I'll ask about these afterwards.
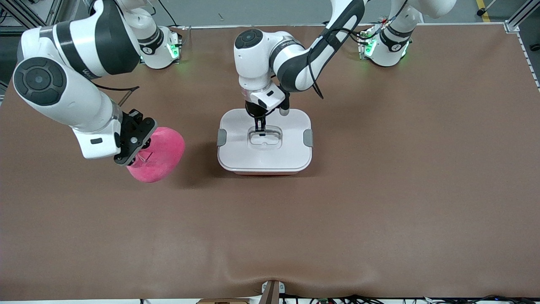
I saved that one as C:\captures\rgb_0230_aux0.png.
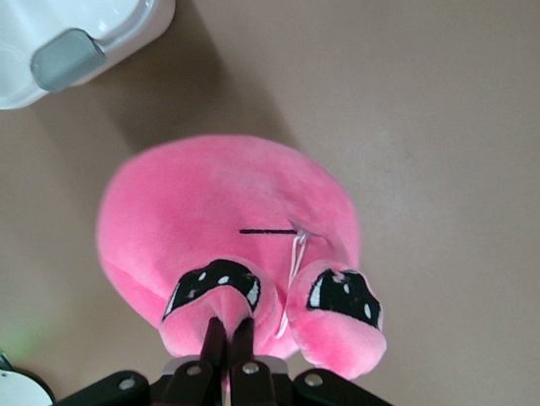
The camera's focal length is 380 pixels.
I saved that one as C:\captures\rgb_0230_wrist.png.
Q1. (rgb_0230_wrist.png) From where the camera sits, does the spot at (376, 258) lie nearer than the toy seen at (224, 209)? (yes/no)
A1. no

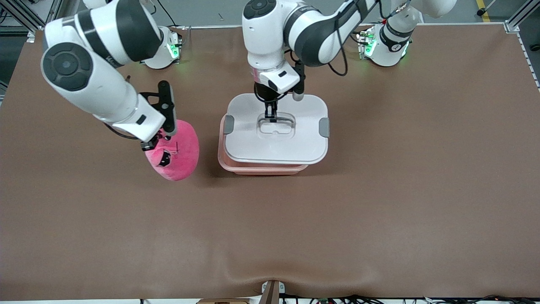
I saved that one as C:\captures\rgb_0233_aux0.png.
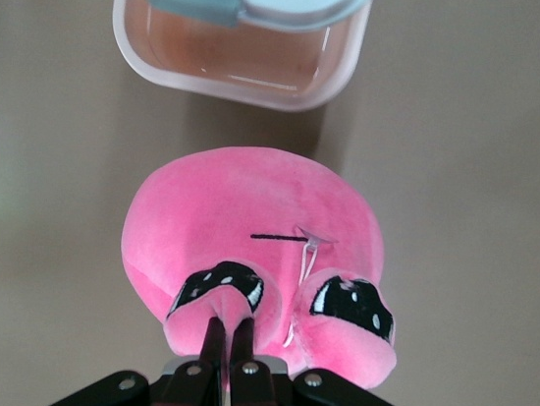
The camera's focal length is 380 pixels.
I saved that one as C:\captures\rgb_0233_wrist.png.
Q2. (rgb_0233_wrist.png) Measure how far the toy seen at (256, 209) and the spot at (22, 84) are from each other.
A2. Approximately 19.3 inches.

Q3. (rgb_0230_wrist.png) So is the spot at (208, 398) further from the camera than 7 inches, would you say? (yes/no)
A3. no

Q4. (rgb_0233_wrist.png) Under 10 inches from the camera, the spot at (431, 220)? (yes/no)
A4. no

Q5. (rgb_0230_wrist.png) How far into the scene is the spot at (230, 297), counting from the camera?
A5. The depth is 6.1 inches.

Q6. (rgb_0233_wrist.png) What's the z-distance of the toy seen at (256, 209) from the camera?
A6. It's roughly 8.8 inches from the lens.

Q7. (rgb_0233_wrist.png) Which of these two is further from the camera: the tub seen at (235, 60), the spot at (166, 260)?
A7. Probably the tub seen at (235, 60).

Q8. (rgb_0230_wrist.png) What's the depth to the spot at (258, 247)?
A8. That's 7.9 inches.

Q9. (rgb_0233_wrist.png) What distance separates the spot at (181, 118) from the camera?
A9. It's roughly 20.0 inches from the lens.

